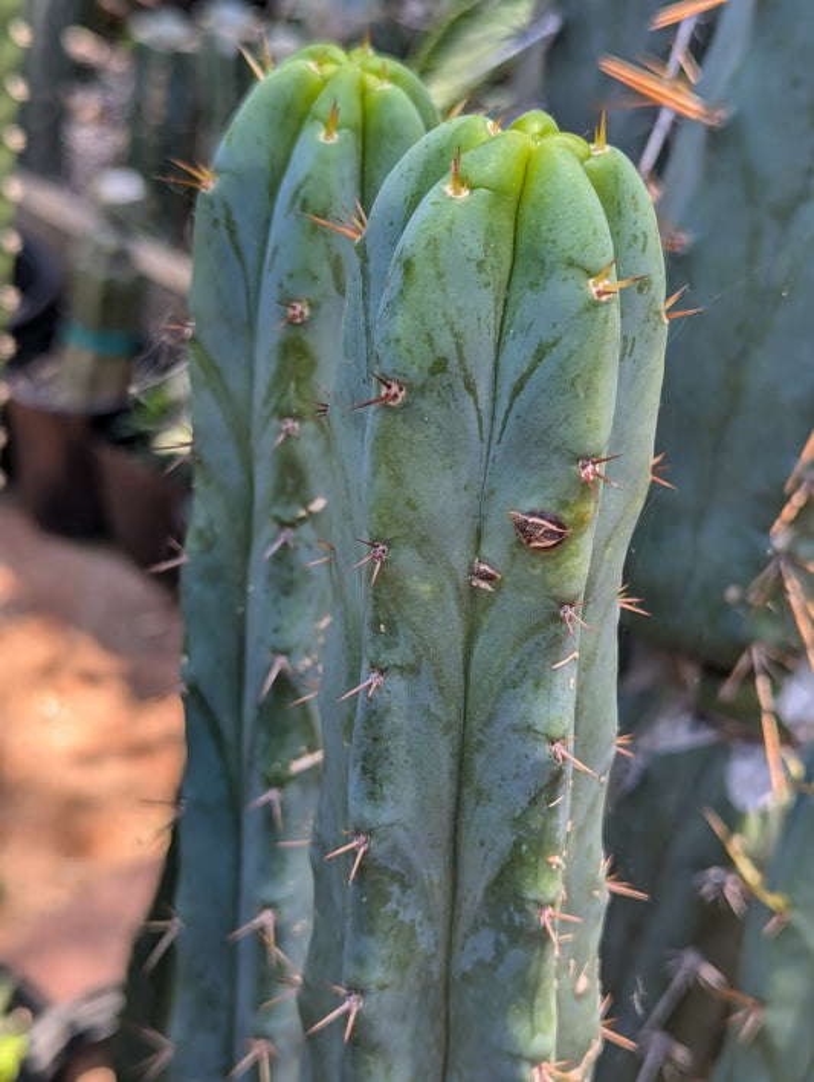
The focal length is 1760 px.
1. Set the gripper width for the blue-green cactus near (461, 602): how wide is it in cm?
7.1 centimeters
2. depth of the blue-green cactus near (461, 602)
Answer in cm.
45.5 centimeters
